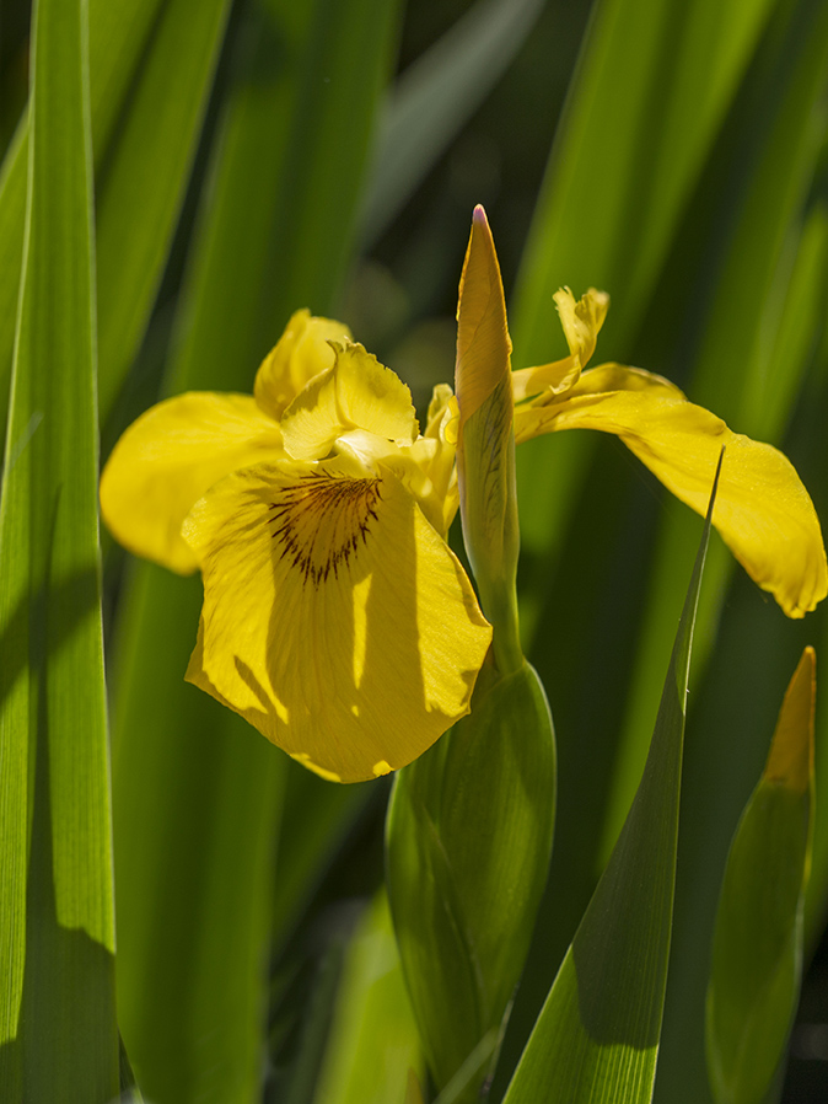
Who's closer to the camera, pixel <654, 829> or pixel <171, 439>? pixel <654, 829>
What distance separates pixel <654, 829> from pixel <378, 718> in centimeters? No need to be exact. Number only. 4
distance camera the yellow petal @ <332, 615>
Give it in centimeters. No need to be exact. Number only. 20
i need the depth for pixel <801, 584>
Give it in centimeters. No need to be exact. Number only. 21
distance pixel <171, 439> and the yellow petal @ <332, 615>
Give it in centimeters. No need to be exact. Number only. 6
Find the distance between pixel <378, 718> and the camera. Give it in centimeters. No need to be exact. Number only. 19
